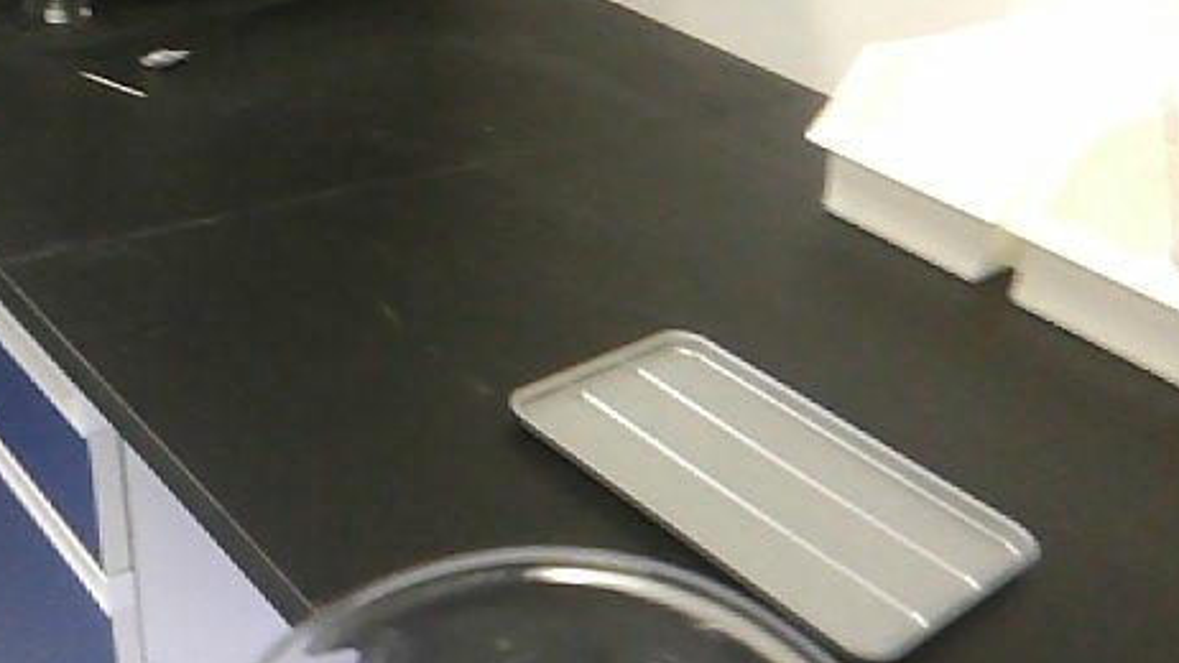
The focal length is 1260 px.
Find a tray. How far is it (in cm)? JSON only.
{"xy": [769, 488], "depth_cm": 66.5}
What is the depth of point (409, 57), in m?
1.14
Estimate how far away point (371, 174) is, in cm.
93.1
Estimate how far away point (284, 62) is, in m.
1.08
